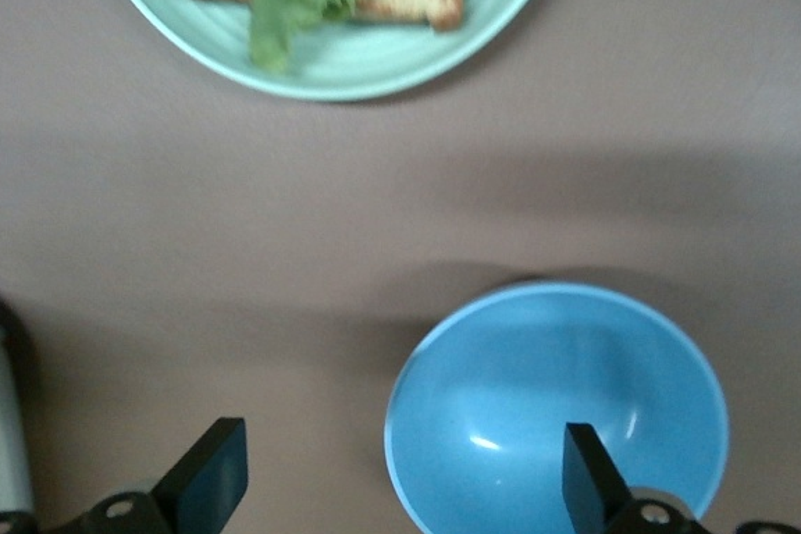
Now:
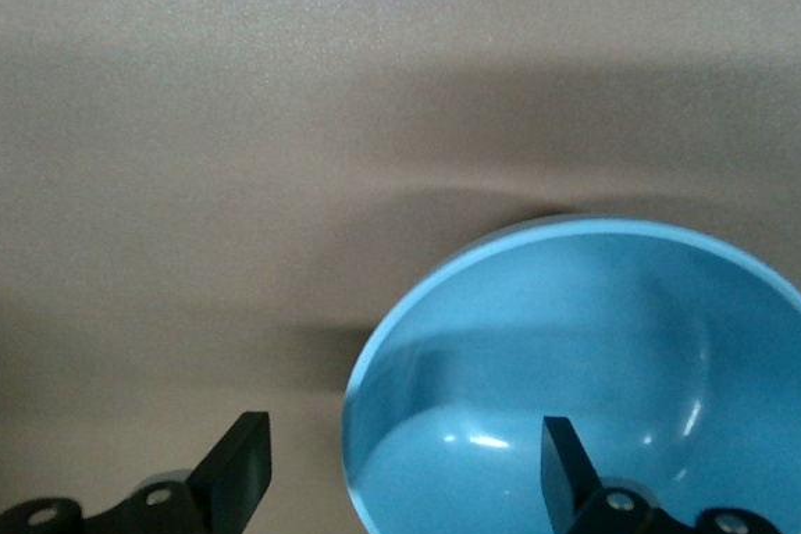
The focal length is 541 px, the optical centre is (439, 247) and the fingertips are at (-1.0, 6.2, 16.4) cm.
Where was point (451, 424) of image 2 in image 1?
[458, 426]
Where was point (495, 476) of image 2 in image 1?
[491, 469]
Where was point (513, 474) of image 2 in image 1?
[505, 468]
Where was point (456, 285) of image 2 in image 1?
[465, 326]
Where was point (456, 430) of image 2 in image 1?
[462, 430]
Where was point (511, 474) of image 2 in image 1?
[502, 468]
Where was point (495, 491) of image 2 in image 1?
[490, 481]
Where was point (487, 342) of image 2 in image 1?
[486, 371]
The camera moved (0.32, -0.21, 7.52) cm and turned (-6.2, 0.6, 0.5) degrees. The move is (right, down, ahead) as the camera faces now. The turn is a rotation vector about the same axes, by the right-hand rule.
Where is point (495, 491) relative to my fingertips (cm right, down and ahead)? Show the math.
Same point in image 1: (490, 481)
Lens distortion: small
Without the rotation = (490, 481) rotated by (6.2, -0.6, -0.5) degrees = (484, 414)
Shift in y = 414 - 491 = -77 px
Pixels from centre = 414 - 247 = 167 px
Depth = (focal length * move down - pixels from centre * move ahead) / shift = (541 * (-0.21) - 167 * 7.52) / (-77) = (-113.61 - 1255.84) / (-77) = -1369.45 / (-77) = 17.8 cm
Right of the camera = (x - centre x) * depth / focal length = (495 - 439) * 17.8 / 541 = 1.8 cm
Down from the camera = (y - centre y) * depth / focal length = (491 - 247) * 17.8 / 541 = 8.0 cm
From the fingertips = (right, down, depth) - fingertips = (1.8, 8.0, 17.8) - (-1.0, 6.2, 16.4) = (2.8, 1.8, 1.4) cm
Between the fingers? no
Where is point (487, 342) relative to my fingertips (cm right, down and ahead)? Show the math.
Same point in image 1: (486, 371)
Lens distortion: small
Without the rotation = (486, 371) rotated by (6.2, -0.6, -0.5) degrees = (480, 310)
Shift in y = 310 - 342 = -32 px
Pixels from centre = 310 - 247 = 63 px
Depth = (focal length * move down - pixels from centre * move ahead) / shift = (541 * (-0.21) - 63 * 7.52) / (-32) = (-113.61 - 473.76) / (-32) = -587.37 / (-32) = 18.4 cm
Right of the camera = (x - centre x) * depth / focal length = (487 - 439) * 18.4 / 541 = 1.6 cm
Down from the camera = (y - centre y) * depth / focal length = (342 - 247) * 18.4 / 541 = 3.2 cm
From the fingertips = (right, down, depth) - fingertips = (1.6, 3.2, 18.4) - (-1.0, 6.2, 16.4) = (2.6, -3.0, 2.0) cm
Between the fingers? no
